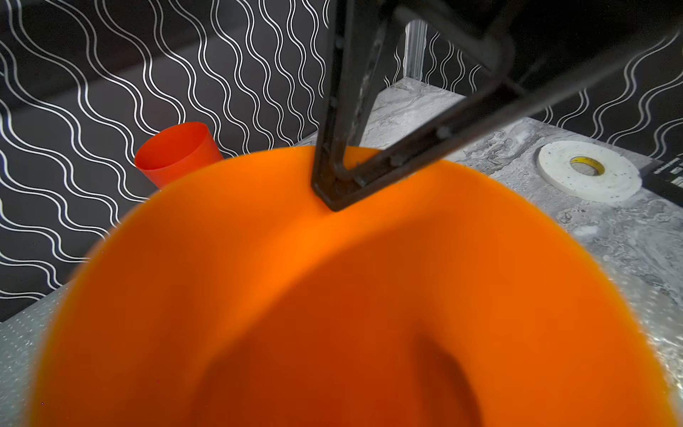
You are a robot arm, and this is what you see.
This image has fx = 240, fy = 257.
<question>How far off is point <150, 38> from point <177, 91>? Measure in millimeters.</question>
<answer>Just about 65 millimeters.</answer>
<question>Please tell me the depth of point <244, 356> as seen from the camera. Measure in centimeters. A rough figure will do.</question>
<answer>About 7 centimeters.</answer>
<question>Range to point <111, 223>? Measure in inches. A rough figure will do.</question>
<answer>About 15 inches from the camera.</answer>
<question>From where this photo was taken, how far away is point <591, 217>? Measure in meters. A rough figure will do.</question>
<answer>The depth is 0.33 meters.</answer>
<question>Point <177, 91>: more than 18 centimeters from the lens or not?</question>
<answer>Yes.</answer>
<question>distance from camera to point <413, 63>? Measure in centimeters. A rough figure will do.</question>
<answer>Looks like 67 centimeters.</answer>
